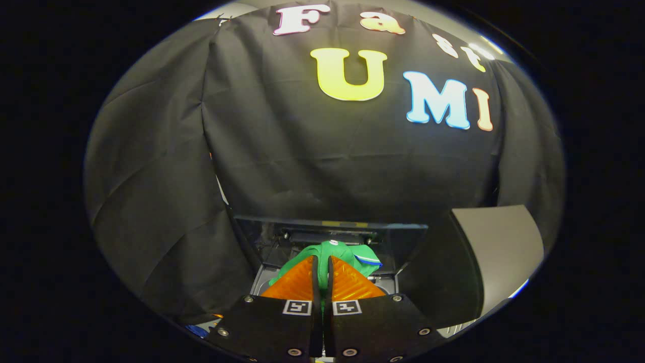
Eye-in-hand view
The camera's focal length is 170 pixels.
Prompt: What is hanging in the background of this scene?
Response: A black cloth hangs behind the work area, with large colourful letters on it.

Prompt: Find which of the point at (389, 231) and the point at (388, 279) lies farther from the camera. Tell me briefly.
Response: The point at (388, 279) is farther.

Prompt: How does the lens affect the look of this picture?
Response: It gives a rounded fisheye view, with the corners of the frame completely black.

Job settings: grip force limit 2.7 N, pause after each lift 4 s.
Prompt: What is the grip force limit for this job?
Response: The grip force limit is 2.7 N.

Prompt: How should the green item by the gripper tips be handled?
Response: It looks like soft fabric, so pinch a fold of it gently and lift it slowly so it doesn't snag.

Prompt: Need the camera-distance difference: the black cloth wall at (312, 161) minus the point at (381, 273). Tell me briefly.
Response: 34.3 cm.

